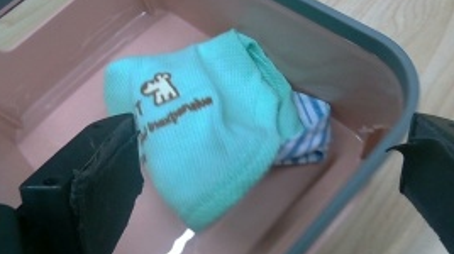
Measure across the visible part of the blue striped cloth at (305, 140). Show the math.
Physical size ≈ 4.3 cm
Endpoints: (299, 164), (317, 99)
Apparent size = √((317 − 299)² + (164 − 99)²) = 67 px
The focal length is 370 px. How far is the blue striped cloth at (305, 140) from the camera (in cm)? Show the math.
Depth = focal length × physical size ÷ apparent size = 370 × 4.3 ÷ 67 = 23.7 cm
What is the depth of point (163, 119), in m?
0.214
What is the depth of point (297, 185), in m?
0.241
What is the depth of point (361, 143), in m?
0.245
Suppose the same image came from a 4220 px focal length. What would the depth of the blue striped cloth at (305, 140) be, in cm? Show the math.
Depth = focal length × physical size ÷ apparent size = 4220 × 4.3 ÷ 67 = 270.8 cm
